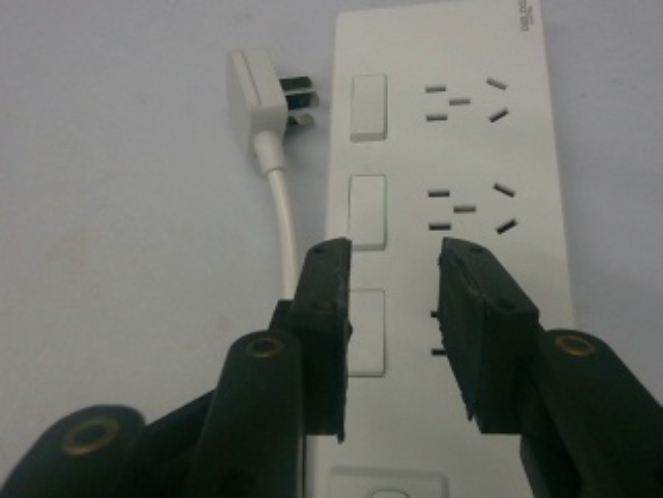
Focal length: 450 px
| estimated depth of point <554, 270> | 15.0 cm |
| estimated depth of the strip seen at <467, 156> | 16.6 cm |
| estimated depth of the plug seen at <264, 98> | 18.3 cm |
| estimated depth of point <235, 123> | 21.0 cm |
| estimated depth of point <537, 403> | 6.7 cm |
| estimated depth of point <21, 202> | 23.7 cm |
